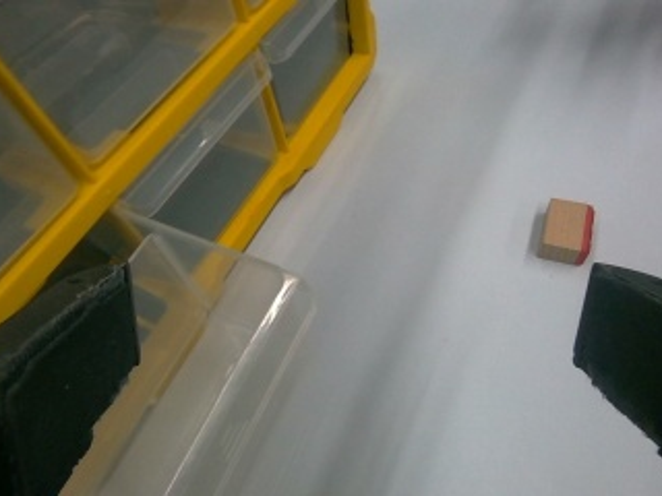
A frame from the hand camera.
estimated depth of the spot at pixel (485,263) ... 0.275 meters
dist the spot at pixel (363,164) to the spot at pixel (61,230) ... 0.216 meters
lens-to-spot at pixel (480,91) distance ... 0.362 meters
